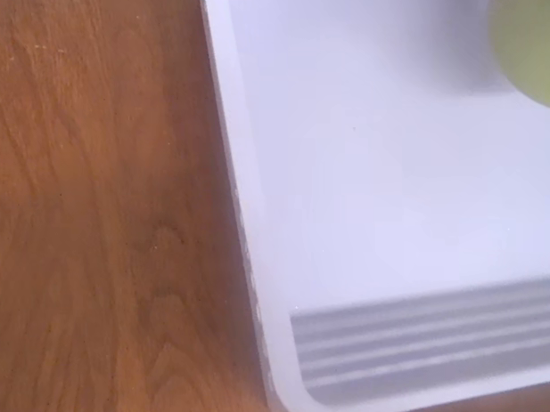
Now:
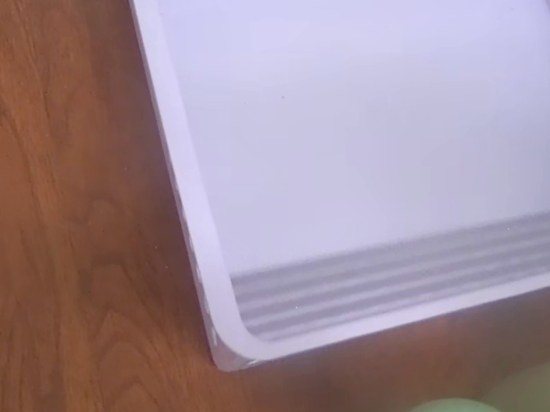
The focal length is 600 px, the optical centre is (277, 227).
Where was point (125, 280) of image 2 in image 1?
[183, 313]
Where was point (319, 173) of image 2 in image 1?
[387, 211]
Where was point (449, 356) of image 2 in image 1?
out of view
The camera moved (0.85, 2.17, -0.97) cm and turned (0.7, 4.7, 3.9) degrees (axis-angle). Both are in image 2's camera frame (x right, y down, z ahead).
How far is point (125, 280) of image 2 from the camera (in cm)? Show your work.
Same point in image 1: (183, 313)
Lens distortion: small, but non-square pixels can throw off triangulation
Depth by eye ≈ 29.6 cm
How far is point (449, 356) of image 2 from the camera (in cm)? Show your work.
Same point in image 1: out of view, so can't triangulate
Depth by eye ≈ 32.7 cm
